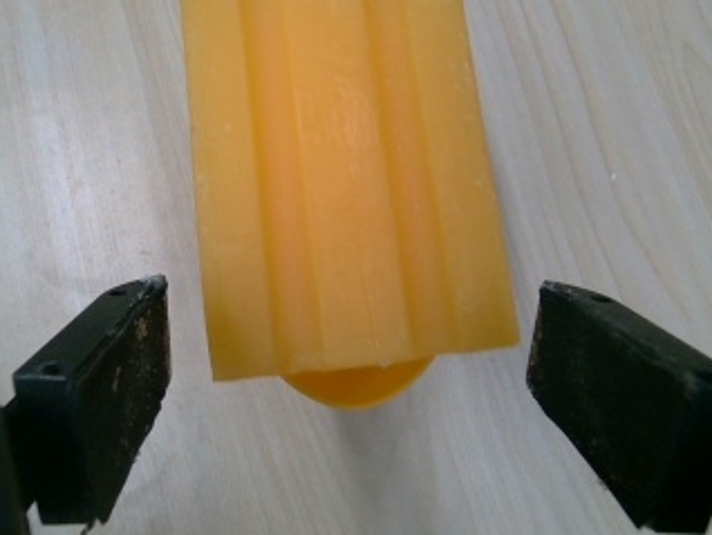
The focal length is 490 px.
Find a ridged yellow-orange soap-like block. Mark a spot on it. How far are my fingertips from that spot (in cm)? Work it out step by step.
Where the fingertips would meet: pixel (339, 296), depth: about 11.2 cm
Ridged yellow-orange soap-like block: pixel (352, 258), depth: about 11.1 cm
Forward = object depth - fingertip depth = 11.1 - 11.2 = -0.1 cm
Right of the fingertips: about 0.3 cm
Down from the fingertips: about -0.9 cm
Total distance = sqrt(forward^2 + right^2 + down^2) = sqrt((-0.1)^2 + 0.3^2 + (-0.9)^2) = 1.0 cm
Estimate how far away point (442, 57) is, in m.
0.118
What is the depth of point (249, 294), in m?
0.112
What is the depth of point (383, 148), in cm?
11.6
